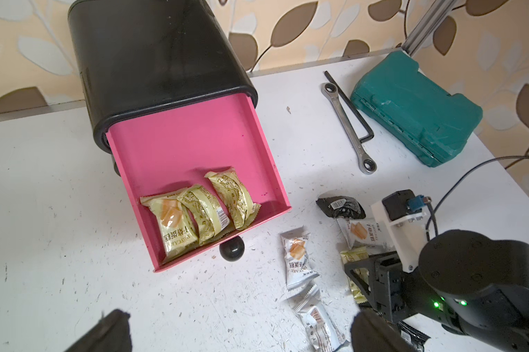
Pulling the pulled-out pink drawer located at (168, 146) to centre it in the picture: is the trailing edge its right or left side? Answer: Left
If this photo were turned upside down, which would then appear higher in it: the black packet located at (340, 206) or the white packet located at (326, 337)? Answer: The white packet
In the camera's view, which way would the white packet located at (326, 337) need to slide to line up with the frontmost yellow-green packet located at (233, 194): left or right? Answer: Left
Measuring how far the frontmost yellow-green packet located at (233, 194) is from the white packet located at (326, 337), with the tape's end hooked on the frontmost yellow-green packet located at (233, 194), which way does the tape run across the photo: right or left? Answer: Right
